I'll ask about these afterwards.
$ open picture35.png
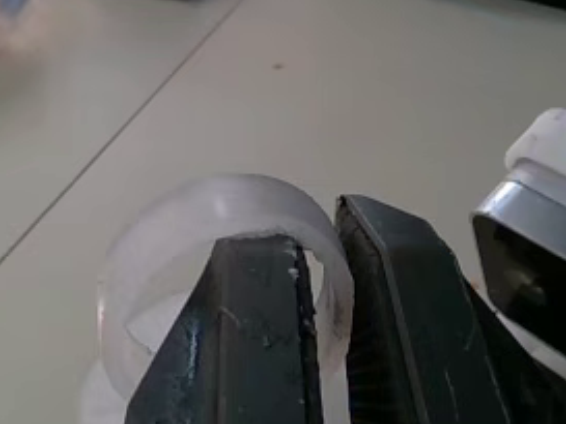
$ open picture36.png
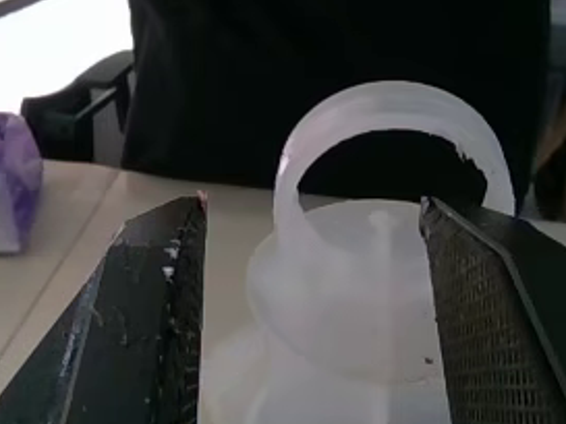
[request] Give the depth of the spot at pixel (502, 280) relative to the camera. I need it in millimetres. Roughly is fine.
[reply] about 77 mm
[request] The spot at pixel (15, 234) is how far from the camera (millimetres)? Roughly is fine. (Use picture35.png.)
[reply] about 436 mm
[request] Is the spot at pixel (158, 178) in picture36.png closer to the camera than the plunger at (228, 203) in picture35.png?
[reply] no
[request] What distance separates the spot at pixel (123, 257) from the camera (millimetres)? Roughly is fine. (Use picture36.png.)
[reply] about 79 mm
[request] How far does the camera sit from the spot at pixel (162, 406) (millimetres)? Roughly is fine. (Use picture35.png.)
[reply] about 69 mm
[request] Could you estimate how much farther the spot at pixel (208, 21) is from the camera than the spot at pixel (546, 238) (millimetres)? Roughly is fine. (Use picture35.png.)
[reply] about 479 mm
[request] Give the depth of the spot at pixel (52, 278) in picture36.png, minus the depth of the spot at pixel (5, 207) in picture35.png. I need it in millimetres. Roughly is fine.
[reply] 103 mm
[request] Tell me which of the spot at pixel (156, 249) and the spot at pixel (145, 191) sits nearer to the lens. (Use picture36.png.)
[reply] the spot at pixel (156, 249)
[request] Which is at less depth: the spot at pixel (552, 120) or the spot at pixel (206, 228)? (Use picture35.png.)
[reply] the spot at pixel (206, 228)
